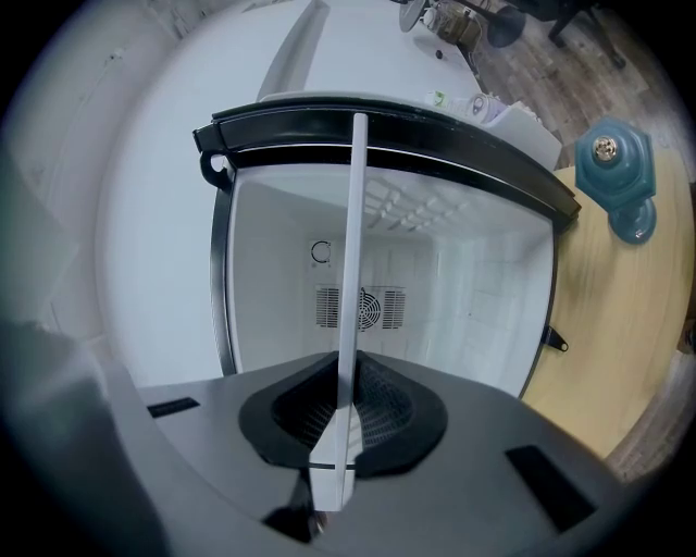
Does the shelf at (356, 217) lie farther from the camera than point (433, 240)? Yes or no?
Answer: No.
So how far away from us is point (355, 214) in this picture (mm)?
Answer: The depth is 88 millimetres.
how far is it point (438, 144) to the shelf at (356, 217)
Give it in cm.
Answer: Roughly 9.9 centimetres.
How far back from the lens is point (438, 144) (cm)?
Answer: It's about 10.1 centimetres away.
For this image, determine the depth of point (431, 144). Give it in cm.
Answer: 10.2 centimetres from the camera.
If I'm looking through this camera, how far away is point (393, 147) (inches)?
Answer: I'd estimate 4.3 inches.
